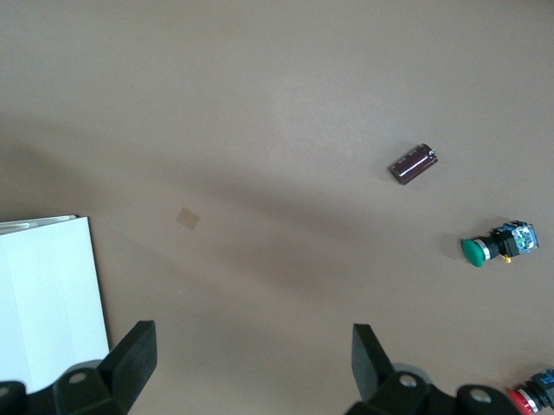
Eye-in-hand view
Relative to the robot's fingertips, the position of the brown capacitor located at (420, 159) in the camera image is higher.
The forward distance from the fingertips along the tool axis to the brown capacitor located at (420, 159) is 10 inches.
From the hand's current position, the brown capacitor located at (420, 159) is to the right.
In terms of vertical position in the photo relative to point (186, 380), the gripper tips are further up.
